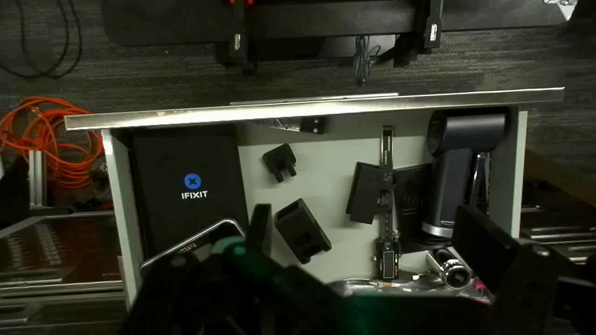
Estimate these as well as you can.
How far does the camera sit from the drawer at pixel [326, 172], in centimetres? Approximately 48.2cm.
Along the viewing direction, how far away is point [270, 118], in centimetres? Approximately 39.7cm.
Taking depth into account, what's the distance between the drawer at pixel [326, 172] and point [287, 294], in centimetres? Approximately 39.9cm.
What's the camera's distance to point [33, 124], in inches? Approximately 48.8in.
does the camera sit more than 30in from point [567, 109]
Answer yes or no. Yes.
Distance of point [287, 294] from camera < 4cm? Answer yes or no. No.
